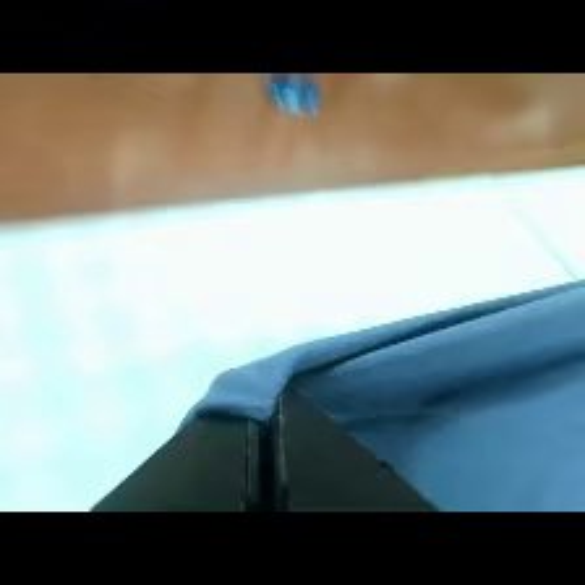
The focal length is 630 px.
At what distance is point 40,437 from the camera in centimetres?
49.1
